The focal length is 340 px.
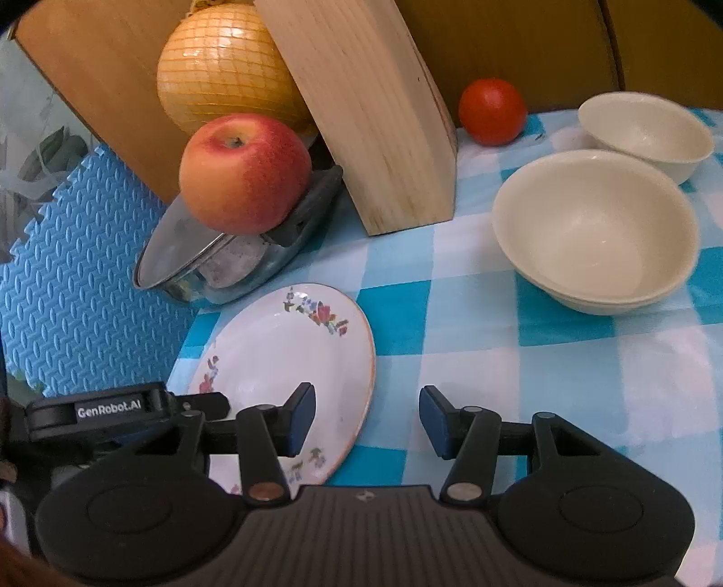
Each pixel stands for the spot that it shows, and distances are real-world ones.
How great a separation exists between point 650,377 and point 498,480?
0.092 meters

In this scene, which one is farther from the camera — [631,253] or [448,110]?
[448,110]

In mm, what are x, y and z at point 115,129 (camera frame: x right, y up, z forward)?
(-443, 327, 407)

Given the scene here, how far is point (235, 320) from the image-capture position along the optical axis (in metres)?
0.277

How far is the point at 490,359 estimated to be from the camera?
17.1 centimetres

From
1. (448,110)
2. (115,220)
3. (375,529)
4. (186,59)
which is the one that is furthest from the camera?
(115,220)

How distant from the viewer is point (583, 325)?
15.3 centimetres

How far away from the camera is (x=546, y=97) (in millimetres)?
265

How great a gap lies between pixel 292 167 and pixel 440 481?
0.189 metres

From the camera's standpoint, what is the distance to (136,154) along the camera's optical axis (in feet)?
1.513

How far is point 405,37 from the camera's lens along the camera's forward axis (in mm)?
203

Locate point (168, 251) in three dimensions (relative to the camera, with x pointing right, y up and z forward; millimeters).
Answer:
(-195, 61, 291)

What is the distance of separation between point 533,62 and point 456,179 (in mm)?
166

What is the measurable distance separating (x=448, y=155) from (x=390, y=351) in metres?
0.174

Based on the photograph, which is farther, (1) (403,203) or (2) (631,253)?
(1) (403,203)

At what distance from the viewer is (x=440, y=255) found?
0.230 meters

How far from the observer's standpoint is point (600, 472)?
0.174ft

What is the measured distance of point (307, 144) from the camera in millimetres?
248

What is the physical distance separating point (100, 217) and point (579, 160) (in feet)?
2.433

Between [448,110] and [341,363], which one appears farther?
[448,110]

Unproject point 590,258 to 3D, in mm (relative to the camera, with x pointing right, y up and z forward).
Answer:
(133, 32, 164)

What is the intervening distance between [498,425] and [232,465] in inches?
6.52

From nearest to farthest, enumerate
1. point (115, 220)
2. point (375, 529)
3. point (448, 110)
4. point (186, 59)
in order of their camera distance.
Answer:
1. point (375, 529)
2. point (186, 59)
3. point (448, 110)
4. point (115, 220)
